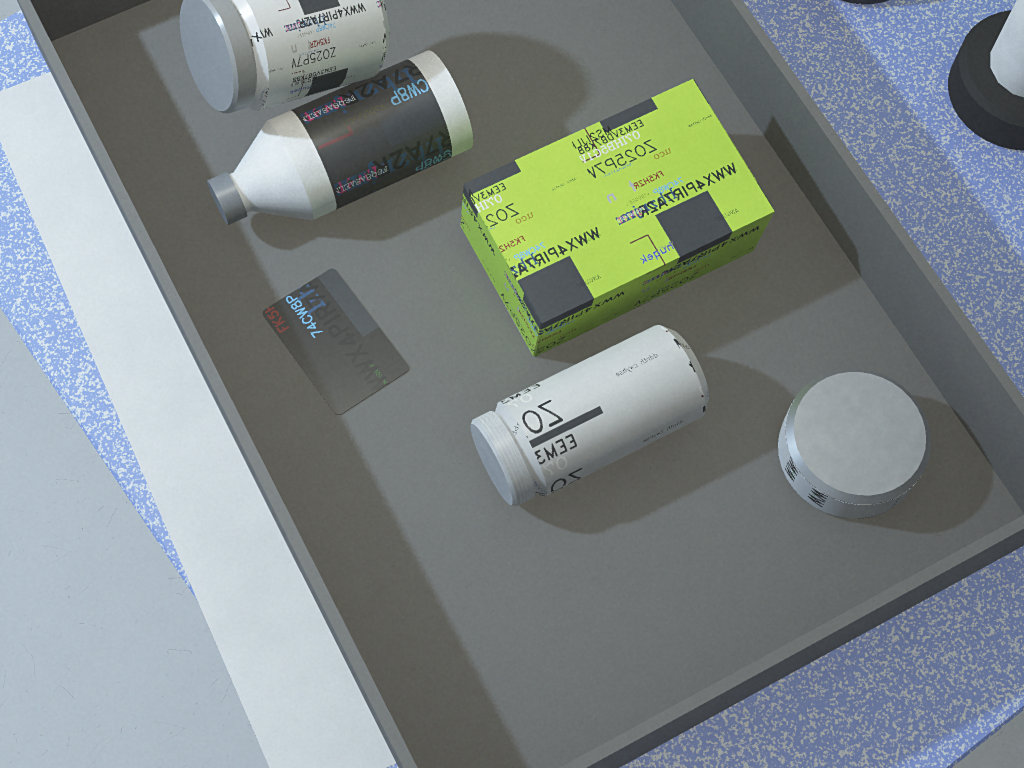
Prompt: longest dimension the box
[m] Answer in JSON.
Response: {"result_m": 0.169}

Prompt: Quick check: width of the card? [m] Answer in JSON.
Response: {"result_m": 0.053}

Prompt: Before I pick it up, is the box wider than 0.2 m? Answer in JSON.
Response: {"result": false}

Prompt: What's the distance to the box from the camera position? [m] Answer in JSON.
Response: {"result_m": 0.948}

